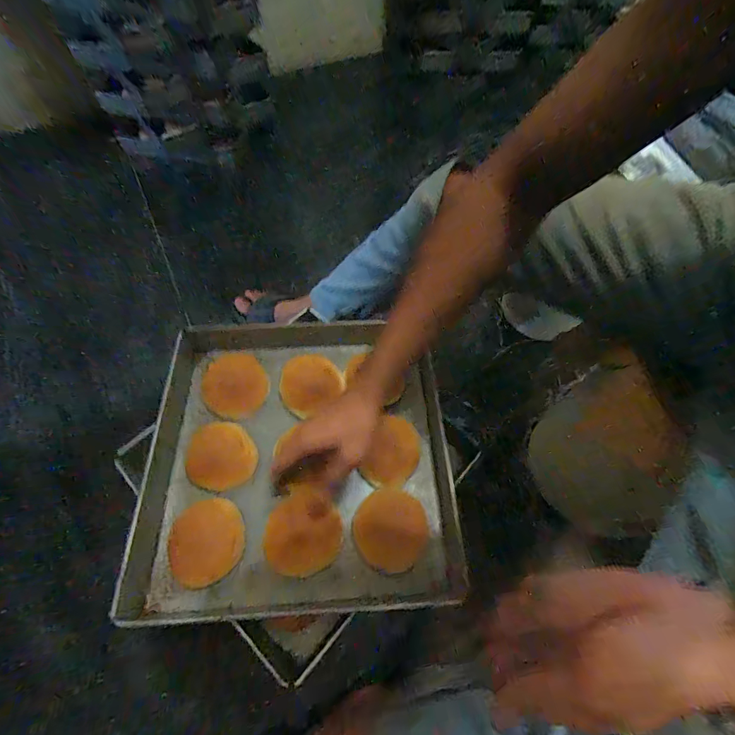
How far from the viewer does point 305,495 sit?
0.553 metres

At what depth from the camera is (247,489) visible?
55.3 centimetres

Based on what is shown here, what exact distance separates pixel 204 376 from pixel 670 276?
668mm

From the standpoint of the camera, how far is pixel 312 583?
49.9 centimetres

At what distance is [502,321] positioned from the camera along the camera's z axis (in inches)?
21.84

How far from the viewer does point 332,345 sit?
66.8cm

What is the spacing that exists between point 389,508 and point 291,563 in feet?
0.524

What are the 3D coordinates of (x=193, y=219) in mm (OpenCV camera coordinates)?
(-261, -222, 547)

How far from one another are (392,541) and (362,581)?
0.220ft

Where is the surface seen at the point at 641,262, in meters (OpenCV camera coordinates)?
(0.343, -0.131, 0.456)

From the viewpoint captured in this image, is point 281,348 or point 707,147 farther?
point 281,348

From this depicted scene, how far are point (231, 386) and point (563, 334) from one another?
0.520 meters

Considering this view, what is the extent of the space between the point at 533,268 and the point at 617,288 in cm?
10.9

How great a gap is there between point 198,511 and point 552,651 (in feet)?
1.507

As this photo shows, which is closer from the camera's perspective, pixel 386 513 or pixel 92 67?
pixel 92 67

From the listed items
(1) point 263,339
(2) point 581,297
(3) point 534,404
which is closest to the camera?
(2) point 581,297

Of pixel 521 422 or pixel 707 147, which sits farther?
pixel 521 422

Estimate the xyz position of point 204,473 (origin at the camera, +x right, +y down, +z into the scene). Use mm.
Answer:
(-247, 161, 552)

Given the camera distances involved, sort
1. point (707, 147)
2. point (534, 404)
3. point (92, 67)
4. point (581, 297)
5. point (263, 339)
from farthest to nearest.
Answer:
point (263, 339) → point (534, 404) → point (581, 297) → point (707, 147) → point (92, 67)

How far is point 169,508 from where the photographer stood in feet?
1.709

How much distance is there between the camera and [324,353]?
67.4 centimetres

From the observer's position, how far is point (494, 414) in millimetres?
584

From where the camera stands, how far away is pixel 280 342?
2.118ft
